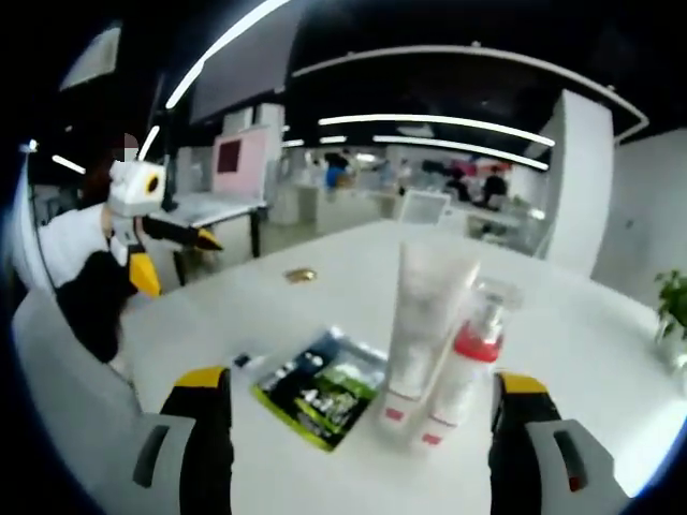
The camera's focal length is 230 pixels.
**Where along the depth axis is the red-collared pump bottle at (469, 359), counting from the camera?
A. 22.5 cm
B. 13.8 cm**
B

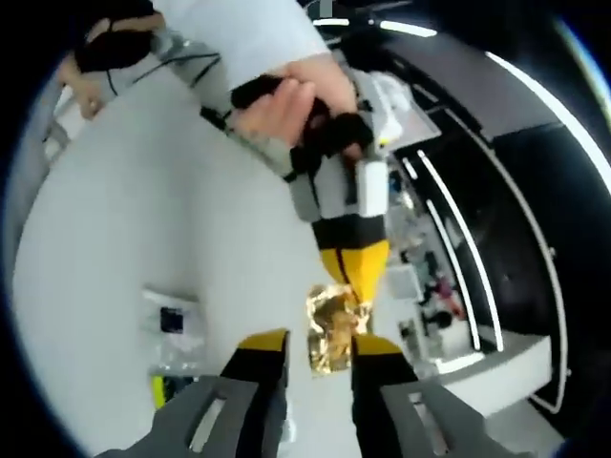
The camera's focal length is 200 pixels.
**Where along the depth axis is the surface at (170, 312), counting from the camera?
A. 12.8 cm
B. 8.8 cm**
A

